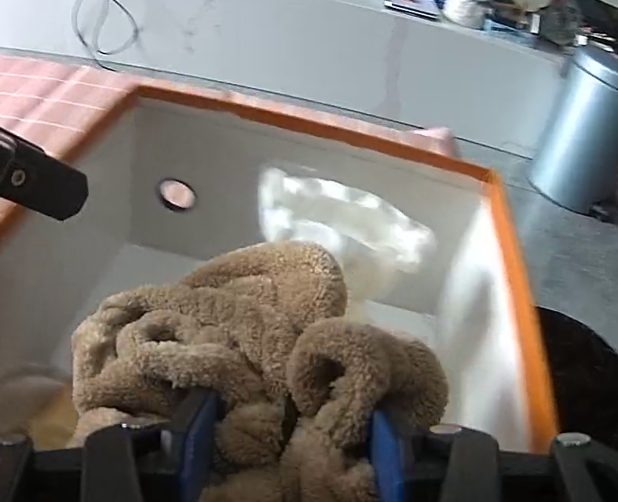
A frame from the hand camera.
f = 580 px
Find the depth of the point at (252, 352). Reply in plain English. The point at (252, 352) sits 14.5 centimetres from the camera.
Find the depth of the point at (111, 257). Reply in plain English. The point at (111, 257) sits 35.0 centimetres from the camera.
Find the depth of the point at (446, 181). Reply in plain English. The point at (446, 181) sits 32.1 centimetres from the camera.
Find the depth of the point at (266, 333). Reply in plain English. The point at (266, 333) sits 14.8 centimetres from the camera.
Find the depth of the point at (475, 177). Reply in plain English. The point at (475, 177) sits 31.7 centimetres from the camera.
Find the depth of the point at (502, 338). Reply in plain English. The point at (502, 338) sits 24.3 centimetres from the camera.
